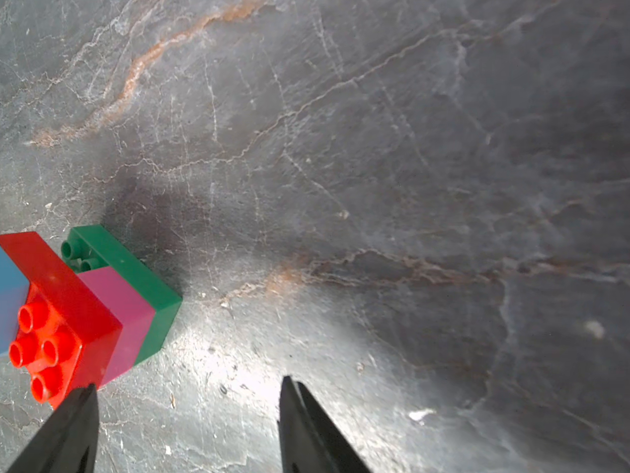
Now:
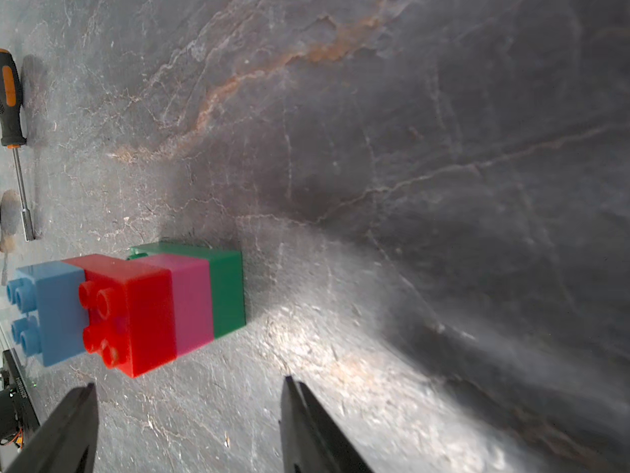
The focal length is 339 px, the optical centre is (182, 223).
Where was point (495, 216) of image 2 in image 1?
[371, 114]
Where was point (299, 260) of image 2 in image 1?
[229, 194]
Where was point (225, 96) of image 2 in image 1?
[151, 62]
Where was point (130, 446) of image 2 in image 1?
hidden
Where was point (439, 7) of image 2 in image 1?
out of view
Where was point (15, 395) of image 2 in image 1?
out of view
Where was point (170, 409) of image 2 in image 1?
[108, 396]
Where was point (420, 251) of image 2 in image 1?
[324, 156]
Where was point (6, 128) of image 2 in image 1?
out of view
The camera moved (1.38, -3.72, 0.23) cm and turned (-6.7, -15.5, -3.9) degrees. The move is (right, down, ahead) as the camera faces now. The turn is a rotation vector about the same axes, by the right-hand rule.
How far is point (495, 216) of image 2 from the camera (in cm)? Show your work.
Match in image 1: (371, 114)
Lens distortion: small, but non-square pixels can throw off triangulation
Depth ≈ 8.1 cm
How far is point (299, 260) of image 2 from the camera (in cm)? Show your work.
Match in image 1: (229, 194)
Lens distortion: small
Corrected for the turn = (229, 194) rotated by (6.7, 15.5, 3.9) degrees = (334, 156)
Parallax in y = 156 - 260 = -104 px
Pixels from centre = 156 - 223 = -67 px
Depth = (focal length × move down - pixels from centre × move ahead) / parallax = (339 × (-3.72) - (-67) × 0.23) / (-104) = (-1261.08 - (-15.41)) / (-104) = -1245.67 / (-104) = 12.0 cm
